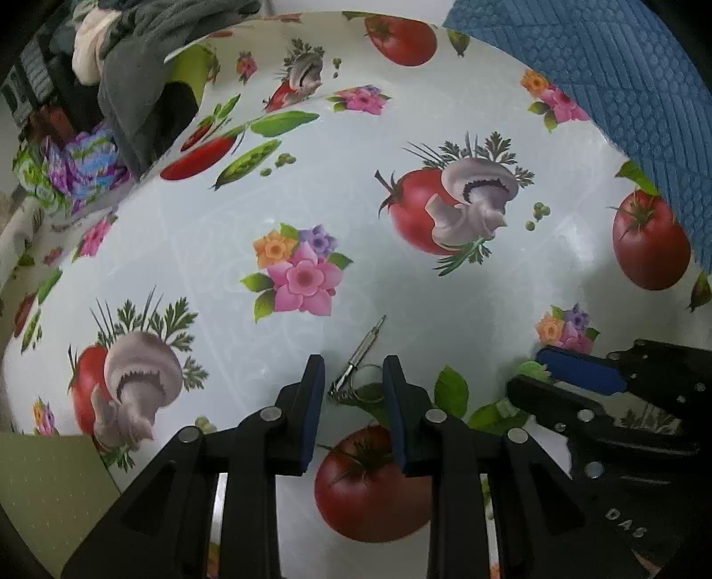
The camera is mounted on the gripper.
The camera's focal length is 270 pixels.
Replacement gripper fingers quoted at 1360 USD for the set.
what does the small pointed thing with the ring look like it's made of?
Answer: It looks like shiny metal.
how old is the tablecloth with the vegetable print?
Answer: Can't tell its age from a photo.
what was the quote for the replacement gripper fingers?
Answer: 1360 USD for the set
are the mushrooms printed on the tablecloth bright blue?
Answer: No, the printed mushrooms are whitish-grey, not blue.
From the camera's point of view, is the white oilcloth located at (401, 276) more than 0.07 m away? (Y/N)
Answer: Y
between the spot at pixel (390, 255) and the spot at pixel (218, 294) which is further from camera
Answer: spot at pixel (390, 255)
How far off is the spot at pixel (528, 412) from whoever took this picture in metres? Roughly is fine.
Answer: 0.10
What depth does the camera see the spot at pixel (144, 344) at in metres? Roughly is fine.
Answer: 0.11
